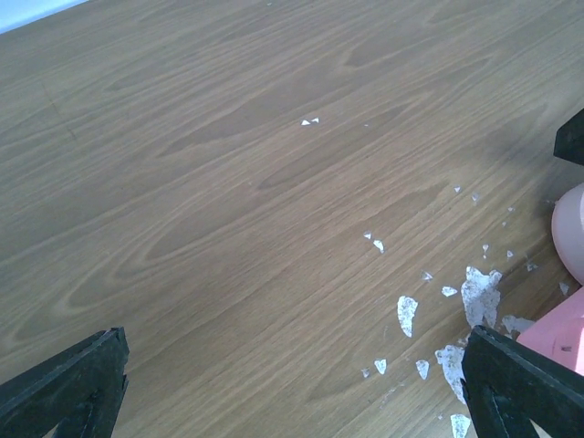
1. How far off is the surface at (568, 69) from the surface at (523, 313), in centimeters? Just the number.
26
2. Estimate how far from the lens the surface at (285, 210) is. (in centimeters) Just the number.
28
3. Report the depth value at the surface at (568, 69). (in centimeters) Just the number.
35
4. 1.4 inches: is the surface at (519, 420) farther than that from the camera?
yes
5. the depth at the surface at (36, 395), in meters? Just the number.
0.07
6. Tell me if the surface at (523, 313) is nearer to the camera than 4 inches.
no
